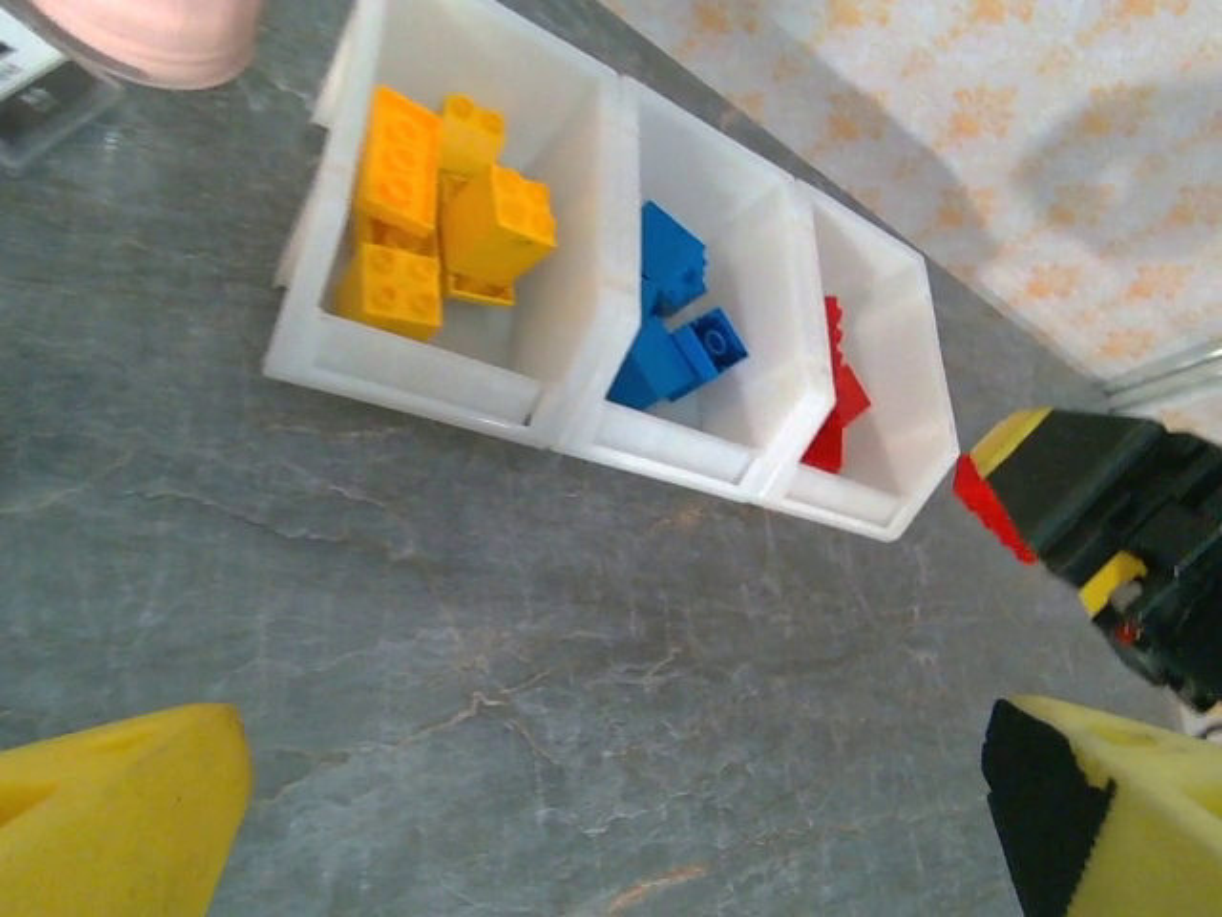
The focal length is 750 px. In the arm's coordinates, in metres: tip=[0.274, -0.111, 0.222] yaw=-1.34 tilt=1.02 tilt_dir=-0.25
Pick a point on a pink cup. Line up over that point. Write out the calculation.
Pink cup: pixel (167, 42)
Where the gripper would land: (240, 767)
Gap right in the picture: about -0.079 m
Gap up in the picture: about 0.261 m
Picture right, in the arm's axes = (cos(yaw), sin(yaw)) = (cos(-1.34), sin(-1.34)) = (0.229, -0.973)
Picture up, in the arm's axes = (-sin(yaw), cos(yaw)) = (0.973, 0.229)
Move = gap right * picture right + gap up * picture up = -0.079 * (0.229, -0.973) + 0.261 * (0.973, 0.229) = (0.236, 0.137) m
New position = tip + move = (0.274, -0.111) + (0.236, 0.137) = (0.510, 0.026) m
Distance to move = sqrt(0.236^2 + 0.137^2) = 0.273 m
Lined up to begin with (within 0.02 m)? 0.273 >= 0.02, so no
